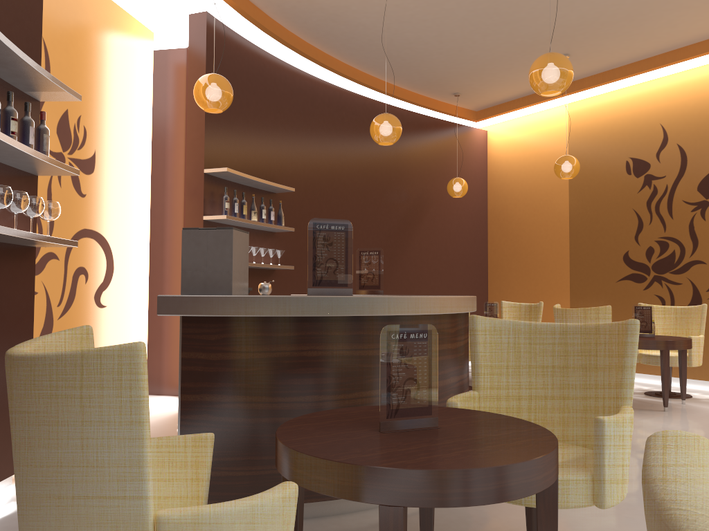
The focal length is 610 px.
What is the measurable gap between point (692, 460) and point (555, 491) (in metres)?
1.57

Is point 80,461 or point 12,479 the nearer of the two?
point 80,461

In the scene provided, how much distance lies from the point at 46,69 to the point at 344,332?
11.4 feet

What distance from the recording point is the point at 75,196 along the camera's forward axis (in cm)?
514

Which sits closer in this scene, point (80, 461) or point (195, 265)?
point (80, 461)

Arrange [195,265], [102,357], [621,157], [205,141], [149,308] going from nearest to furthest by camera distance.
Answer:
[102,357]
[195,265]
[205,141]
[149,308]
[621,157]

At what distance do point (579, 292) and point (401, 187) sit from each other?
291cm

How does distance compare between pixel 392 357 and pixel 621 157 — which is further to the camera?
pixel 621 157

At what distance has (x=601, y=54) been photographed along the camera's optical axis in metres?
7.40

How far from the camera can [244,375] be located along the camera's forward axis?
297 centimetres

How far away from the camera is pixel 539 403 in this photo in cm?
277

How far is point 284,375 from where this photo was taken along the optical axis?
300 centimetres

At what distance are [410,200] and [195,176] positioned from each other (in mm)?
3918

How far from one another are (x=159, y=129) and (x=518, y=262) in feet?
18.4

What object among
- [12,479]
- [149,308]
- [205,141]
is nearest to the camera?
[12,479]

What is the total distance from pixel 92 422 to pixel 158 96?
245 inches

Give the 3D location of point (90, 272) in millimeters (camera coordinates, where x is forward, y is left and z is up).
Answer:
(5329, 2292, -63)

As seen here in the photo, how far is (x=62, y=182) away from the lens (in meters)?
4.99

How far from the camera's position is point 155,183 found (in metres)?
6.74

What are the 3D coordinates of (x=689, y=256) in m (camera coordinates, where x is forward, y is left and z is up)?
(7.44, -4.06, 0.11)

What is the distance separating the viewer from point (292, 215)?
719cm

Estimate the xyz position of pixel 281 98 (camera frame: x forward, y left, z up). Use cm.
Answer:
(706, 84, 192)

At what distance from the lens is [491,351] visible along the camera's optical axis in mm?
2816
